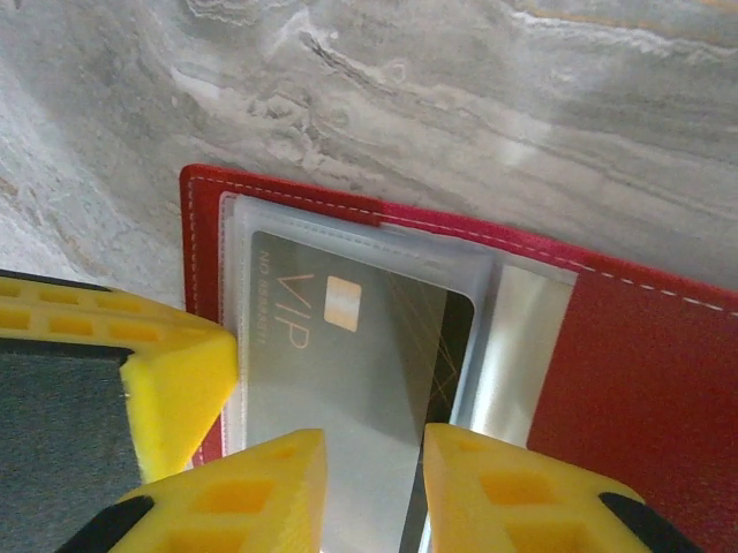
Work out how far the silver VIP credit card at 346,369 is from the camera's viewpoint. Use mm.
103 mm
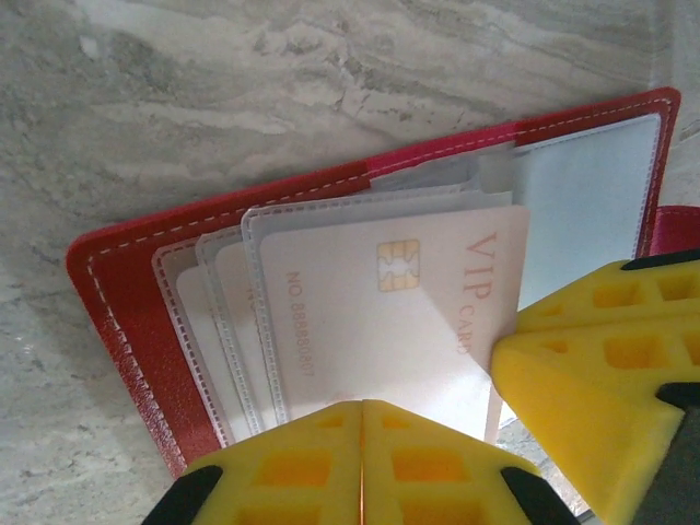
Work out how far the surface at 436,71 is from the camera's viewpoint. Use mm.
95 mm
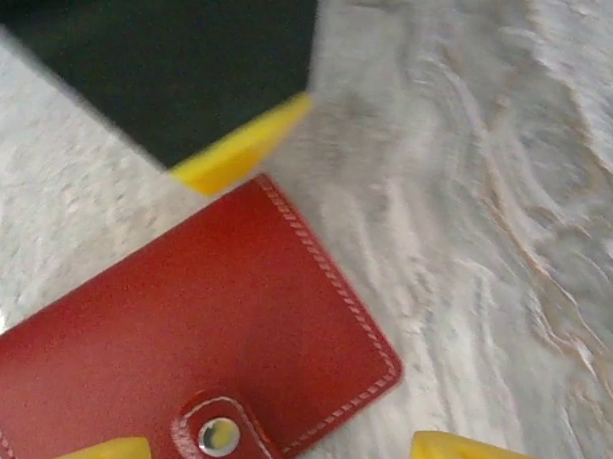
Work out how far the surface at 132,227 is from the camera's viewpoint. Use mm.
169 mm
